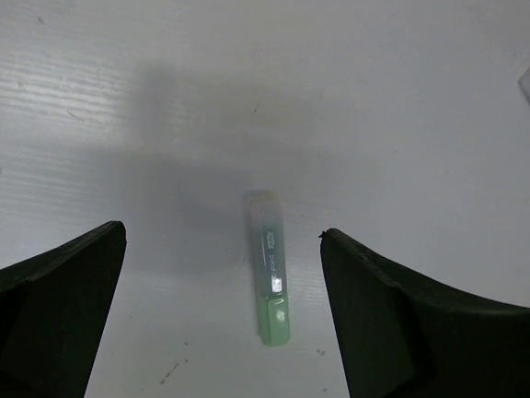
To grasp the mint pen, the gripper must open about 23 millimeters.
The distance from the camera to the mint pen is 259 millimeters.
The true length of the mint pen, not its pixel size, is 120 millimeters.
